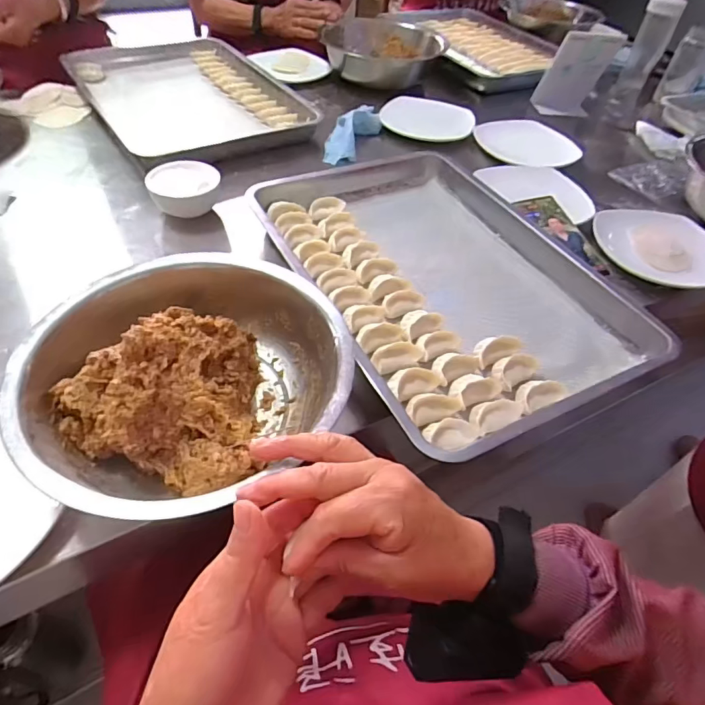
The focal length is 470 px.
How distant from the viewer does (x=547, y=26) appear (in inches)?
42.73

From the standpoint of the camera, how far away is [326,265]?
585mm

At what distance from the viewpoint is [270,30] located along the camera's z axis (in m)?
1.04

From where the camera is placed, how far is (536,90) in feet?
2.95

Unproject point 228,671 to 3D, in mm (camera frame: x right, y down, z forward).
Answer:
(-55, 141, 209)

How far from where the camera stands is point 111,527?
15.70 inches

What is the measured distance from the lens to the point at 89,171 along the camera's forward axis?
0.72m

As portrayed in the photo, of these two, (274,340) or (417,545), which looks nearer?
(417,545)

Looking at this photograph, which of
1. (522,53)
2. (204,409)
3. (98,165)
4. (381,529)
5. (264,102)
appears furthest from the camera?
(522,53)

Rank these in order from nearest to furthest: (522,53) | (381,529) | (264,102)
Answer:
(381,529) → (264,102) → (522,53)

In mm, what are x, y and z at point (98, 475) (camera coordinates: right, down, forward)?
(-217, 105, 403)

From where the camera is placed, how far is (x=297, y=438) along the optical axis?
0.914 feet

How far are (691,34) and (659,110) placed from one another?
12.5 centimetres

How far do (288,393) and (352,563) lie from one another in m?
0.25

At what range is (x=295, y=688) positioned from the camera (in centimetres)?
29.2

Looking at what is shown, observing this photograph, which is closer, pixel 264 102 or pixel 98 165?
pixel 98 165

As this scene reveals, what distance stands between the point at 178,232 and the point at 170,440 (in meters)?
0.36

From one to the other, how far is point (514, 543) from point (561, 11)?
1270 millimetres

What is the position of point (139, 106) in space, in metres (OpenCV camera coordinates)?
(-0.385, -0.445, 0.854)

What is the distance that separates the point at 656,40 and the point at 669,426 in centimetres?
98.1

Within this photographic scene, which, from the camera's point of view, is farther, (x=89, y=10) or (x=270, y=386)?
(x=89, y=10)

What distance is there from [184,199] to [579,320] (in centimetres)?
52.8

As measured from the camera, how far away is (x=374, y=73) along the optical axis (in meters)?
0.94
